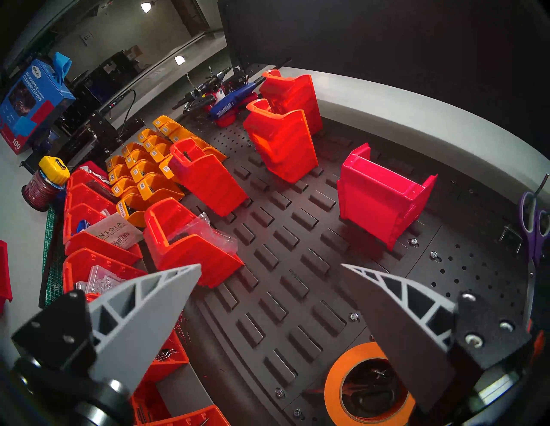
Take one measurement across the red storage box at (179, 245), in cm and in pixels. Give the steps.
True size ~ 17.5 cm
Edge pixels: (145, 212), (219, 284)
Apparent size = sqrt((219 - 145)**2 + (284 - 212)**2) = 103 px
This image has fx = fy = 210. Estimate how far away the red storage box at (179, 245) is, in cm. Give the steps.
Distance from the camera = focal length * true size / apparent size = 210 * 17.5 / 103 = 35.7 cm
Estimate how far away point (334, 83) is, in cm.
81.6
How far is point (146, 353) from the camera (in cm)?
6.6
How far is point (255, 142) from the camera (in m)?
0.406
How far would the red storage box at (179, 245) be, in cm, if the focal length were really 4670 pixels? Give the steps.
Distance from the camera = focal length * true size / apparent size = 4670 * 17.5 / 103 = 793.4 cm
